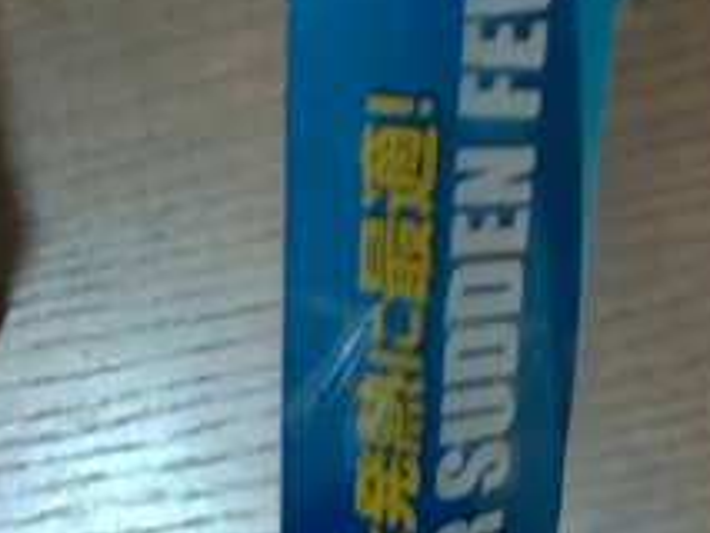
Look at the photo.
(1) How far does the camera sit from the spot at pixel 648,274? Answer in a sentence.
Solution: The distance from the camera to the spot at pixel 648,274 is 18.1 centimetres.
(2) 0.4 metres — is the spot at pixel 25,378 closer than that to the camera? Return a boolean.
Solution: true
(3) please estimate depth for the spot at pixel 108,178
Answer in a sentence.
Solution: The z-distance from the camera to the spot at pixel 108,178 is 18.3 centimetres.
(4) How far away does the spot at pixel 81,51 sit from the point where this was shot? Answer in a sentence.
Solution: The spot at pixel 81,51 has a depth from the camera of 17.8 centimetres.
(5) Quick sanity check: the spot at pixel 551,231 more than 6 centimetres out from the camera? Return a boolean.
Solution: true
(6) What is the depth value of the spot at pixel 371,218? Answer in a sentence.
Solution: The spot at pixel 371,218 is at a depth of 7.1 centimetres.
